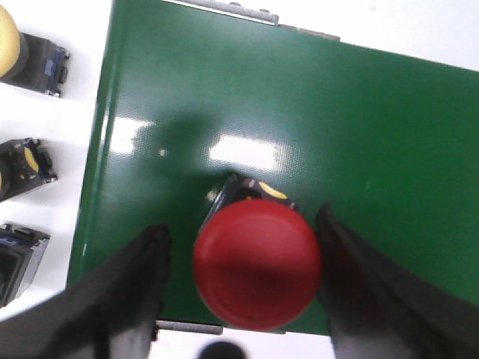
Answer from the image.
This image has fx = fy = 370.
Do you know how wide the red button is? Answer: 0.038 meters.
depth from camera for the red button Answer: 0.107 meters.
